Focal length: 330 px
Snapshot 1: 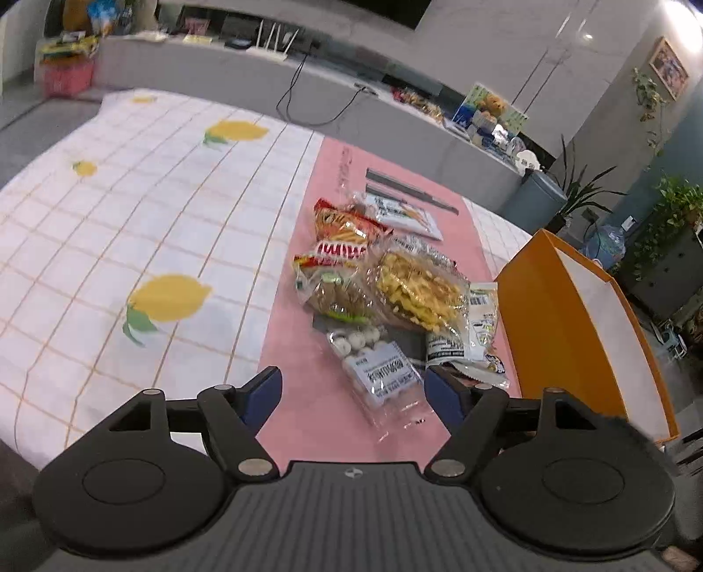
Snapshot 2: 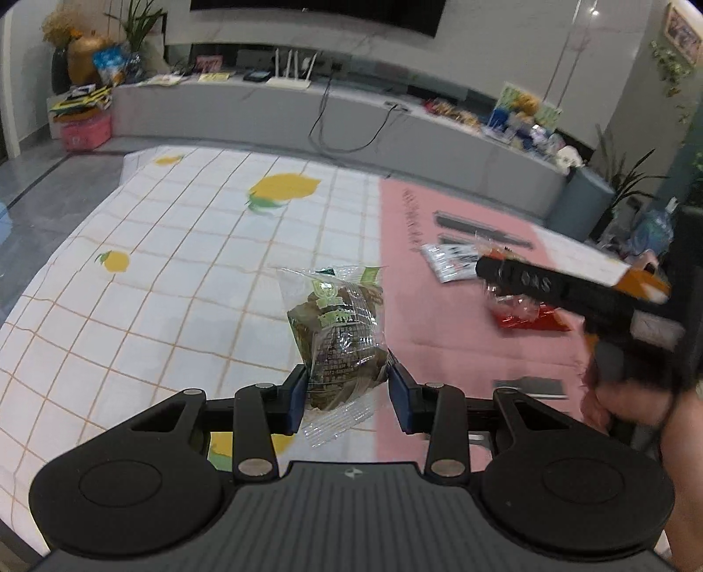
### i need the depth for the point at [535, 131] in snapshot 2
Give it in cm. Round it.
138 centimeters

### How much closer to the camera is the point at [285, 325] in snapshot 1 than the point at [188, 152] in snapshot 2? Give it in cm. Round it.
19 centimeters

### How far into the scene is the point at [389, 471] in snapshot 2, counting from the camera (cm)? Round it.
6 centimeters

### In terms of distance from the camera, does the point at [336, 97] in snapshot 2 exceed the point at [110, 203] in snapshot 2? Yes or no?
Yes

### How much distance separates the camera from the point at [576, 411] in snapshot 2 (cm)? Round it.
28 centimeters

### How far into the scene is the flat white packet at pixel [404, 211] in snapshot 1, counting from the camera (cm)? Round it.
45 centimeters

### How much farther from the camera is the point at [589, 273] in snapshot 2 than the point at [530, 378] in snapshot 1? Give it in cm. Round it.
16 centimeters

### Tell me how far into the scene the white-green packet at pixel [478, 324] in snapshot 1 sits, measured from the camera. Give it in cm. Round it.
30 centimeters

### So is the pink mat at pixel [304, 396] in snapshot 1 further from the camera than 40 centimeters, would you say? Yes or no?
No

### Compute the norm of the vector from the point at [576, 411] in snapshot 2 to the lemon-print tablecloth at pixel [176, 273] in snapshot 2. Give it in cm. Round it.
44 centimeters

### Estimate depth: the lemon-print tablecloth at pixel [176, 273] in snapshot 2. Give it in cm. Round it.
29 centimeters

